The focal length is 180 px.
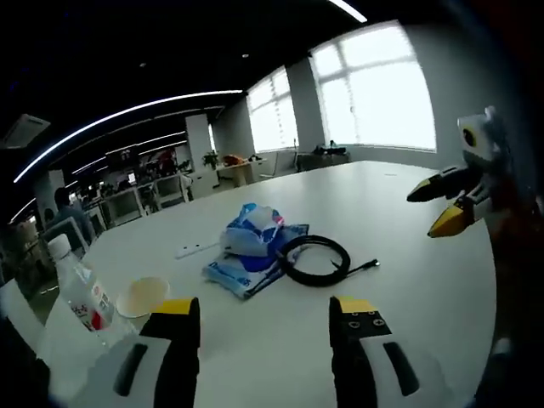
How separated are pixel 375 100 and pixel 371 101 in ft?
0.186

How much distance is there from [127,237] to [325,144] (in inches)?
114.27

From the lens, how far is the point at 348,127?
7.296 ft

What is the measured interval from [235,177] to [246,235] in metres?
3.200

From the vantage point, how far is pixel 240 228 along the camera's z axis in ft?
1.068

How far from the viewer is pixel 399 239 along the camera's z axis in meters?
0.318

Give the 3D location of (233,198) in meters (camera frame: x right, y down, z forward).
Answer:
(-0.174, -0.079, 0.842)

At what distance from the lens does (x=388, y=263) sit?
0.261 meters

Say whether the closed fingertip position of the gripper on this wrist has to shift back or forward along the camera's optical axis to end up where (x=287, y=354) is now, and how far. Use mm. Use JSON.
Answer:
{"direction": "forward", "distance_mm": 33}

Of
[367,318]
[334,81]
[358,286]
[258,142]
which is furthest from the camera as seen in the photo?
[258,142]

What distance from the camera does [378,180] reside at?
80.1 centimetres

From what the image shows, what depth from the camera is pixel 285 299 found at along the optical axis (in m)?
0.240

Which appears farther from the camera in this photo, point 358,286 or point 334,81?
point 334,81

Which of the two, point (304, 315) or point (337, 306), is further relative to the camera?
point (304, 315)

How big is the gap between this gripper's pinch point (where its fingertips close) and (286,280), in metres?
0.169

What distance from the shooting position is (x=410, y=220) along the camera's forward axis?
0.379 m

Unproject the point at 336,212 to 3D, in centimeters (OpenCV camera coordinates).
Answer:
(19.8, -0.9, 51.2)

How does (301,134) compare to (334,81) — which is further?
(301,134)

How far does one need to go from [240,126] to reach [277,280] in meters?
5.333

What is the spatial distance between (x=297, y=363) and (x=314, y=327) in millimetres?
54

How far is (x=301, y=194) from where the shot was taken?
735mm

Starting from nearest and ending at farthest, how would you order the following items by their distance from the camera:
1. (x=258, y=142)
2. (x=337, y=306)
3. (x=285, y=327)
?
(x=337, y=306) → (x=285, y=327) → (x=258, y=142)

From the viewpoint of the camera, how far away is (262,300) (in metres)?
0.244

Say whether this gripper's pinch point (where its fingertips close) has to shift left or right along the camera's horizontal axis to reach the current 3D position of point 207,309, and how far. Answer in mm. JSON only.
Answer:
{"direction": "left", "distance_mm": 91}

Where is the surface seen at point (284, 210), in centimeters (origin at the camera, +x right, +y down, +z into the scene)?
(4.7, -1.6, 58.7)

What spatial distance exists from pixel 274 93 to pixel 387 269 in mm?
4237

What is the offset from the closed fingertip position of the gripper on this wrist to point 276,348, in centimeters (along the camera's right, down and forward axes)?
(1.0, 10.3, 4.1)
